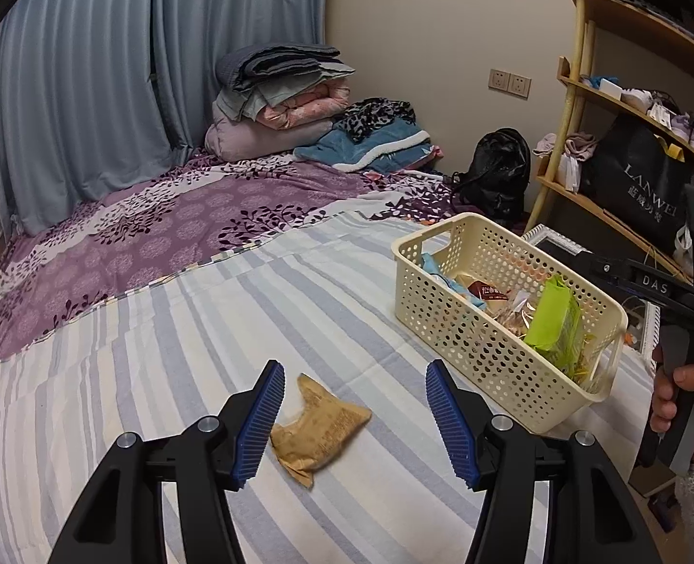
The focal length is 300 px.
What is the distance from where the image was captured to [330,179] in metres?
1.02

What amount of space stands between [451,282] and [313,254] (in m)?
0.27

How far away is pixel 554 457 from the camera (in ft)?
0.19

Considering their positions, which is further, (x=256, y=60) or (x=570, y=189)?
(x=256, y=60)

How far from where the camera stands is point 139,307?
0.49m

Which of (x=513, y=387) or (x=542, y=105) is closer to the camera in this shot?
(x=513, y=387)

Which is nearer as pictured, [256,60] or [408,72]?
[256,60]

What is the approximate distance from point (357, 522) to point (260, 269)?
0.42 meters

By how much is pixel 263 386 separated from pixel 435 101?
53.97 inches

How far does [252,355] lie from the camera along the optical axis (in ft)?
1.12

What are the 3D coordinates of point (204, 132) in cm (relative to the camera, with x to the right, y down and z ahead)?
(-73.2, -76.8, 125.7)

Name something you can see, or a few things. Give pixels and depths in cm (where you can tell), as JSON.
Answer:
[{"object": "green packet", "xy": [551, 320], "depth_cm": 25.7}, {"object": "brown snack packet", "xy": [318, 428], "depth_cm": 24.5}, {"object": "cream perforated basket", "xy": [458, 312], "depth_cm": 28.8}, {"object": "black backpack", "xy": [498, 173], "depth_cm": 81.4}, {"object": "black bag", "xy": [646, 182]}]

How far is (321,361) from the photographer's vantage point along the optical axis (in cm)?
33.6

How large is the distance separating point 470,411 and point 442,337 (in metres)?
0.26

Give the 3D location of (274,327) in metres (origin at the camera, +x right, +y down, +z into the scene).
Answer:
(-0.096, 0.060, 0.381)

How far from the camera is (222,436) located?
2.70 inches

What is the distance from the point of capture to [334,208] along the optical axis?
84.9 centimetres

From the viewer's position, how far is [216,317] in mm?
400
